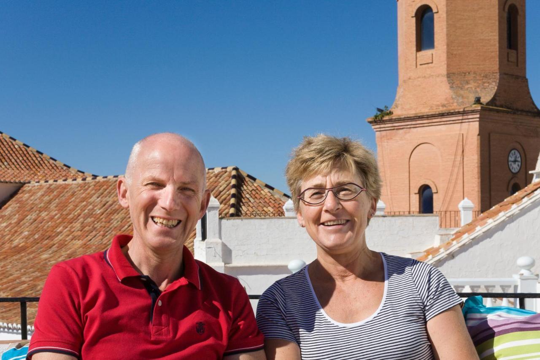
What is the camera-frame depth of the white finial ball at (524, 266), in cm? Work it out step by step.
Edges: (516, 263), (534, 263)
True size parallel to the image plane: about 19.2 cm
Size in the image = 534 - 516 = 18 px
Focal length: about 690 px
Depth = focal length * true size / size in the image = 690 * 19.2 / 18 = 736.0 cm
